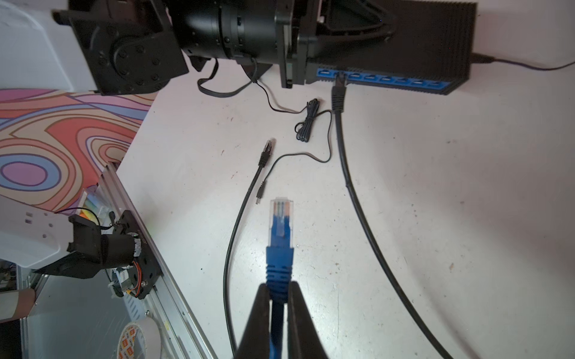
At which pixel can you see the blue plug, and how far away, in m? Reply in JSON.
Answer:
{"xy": [280, 226], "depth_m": 0.095}

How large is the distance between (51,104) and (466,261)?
80.1 cm

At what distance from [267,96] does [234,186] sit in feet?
0.541

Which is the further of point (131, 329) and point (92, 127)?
point (92, 127)

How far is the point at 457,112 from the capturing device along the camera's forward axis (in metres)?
0.227

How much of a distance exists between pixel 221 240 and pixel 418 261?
280mm

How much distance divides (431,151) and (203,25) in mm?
269

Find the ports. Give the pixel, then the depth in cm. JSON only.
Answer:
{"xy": [401, 81], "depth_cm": 18.9}

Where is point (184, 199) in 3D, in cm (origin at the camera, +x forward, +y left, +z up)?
(41.2, 18.8, -4.1)

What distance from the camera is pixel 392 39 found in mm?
180

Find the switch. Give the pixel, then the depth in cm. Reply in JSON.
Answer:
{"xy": [436, 40], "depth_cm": 17.6}

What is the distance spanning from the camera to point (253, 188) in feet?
1.105

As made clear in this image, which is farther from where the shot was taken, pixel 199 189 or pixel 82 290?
pixel 82 290

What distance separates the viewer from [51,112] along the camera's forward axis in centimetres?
47.7

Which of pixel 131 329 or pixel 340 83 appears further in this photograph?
pixel 131 329

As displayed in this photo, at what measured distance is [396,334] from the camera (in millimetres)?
210

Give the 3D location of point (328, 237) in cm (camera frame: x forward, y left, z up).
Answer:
(26.4, -6.7, -7.3)

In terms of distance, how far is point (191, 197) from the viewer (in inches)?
15.90

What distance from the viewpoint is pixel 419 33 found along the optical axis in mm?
178

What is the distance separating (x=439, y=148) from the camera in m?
0.227
